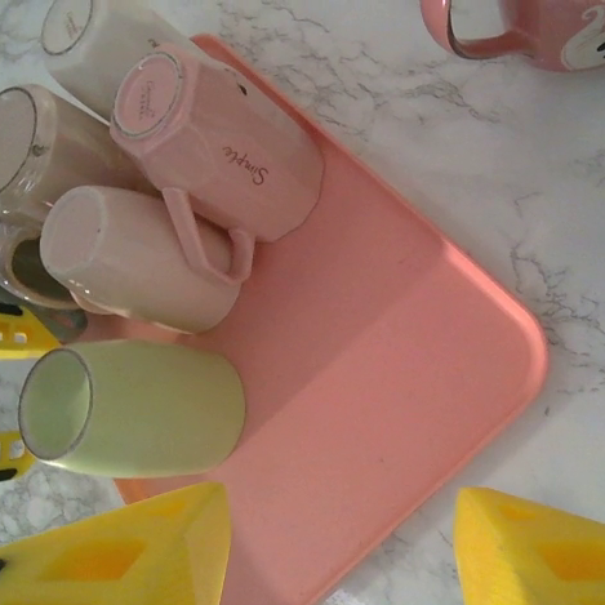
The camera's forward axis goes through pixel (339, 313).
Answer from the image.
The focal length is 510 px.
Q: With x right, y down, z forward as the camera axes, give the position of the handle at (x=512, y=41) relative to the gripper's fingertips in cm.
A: (8.7, -17.4, 16.2)
